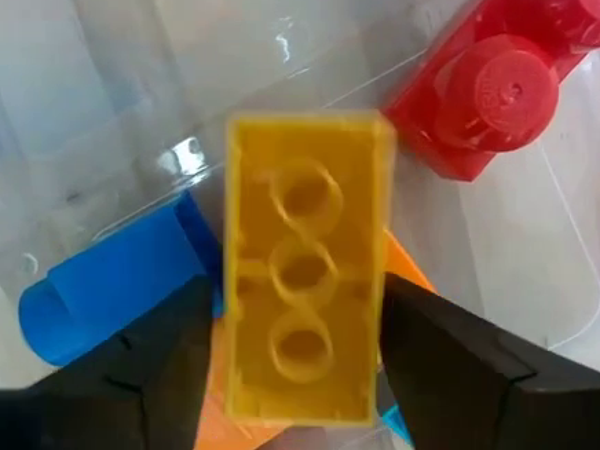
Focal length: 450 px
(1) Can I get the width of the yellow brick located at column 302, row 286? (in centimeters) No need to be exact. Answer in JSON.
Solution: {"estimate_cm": 3}
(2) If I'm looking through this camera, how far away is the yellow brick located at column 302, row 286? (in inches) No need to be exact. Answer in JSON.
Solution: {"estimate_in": 4}
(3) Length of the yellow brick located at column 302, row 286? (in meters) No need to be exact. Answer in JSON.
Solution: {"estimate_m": 0.06}
